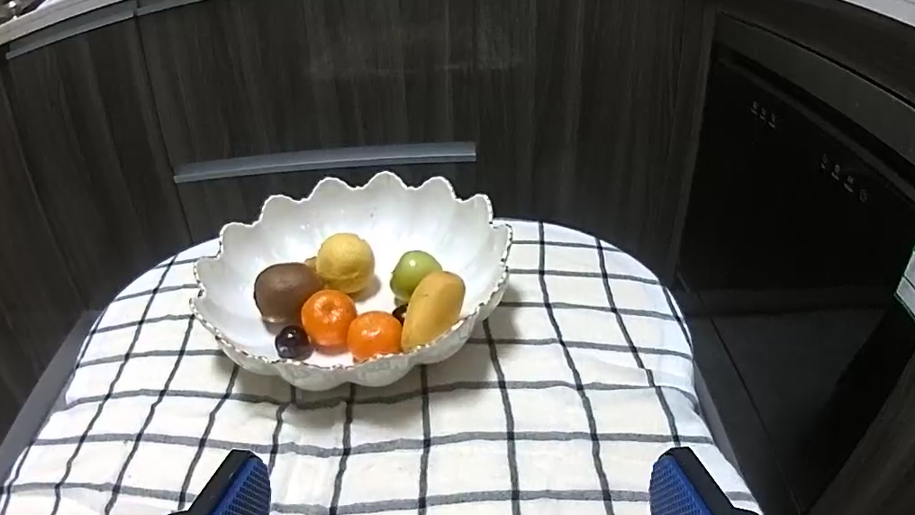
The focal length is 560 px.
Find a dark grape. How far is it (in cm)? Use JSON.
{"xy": [291, 343], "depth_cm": 44.7}
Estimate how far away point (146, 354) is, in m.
0.472
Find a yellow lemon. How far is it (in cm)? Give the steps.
Location: (345, 262)
Edge pixels: (318, 253), (373, 271)
Size in pixels = √((373 - 318)² + (271 - 253)²) = 58 px
Actual size ≈ 5.3 cm
Distance from the camera = focal length · actual size / size in pixels = 560 · 5.3 / 58 = 51.2 cm
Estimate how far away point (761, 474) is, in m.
0.732
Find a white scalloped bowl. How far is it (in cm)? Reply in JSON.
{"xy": [361, 214], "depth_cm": 58.9}
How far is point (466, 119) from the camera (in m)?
0.928
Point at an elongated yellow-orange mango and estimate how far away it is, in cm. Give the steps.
Location: (433, 304)
Edge pixels: (425, 345), (443, 271)
Size in pixels = √((443 - 425)² + (345 - 271)²) = 76 px
Actual size ≈ 5.9 cm
Distance from the camera = focal length · actual size / size in pixels = 560 · 5.9 / 76 = 43.5 cm
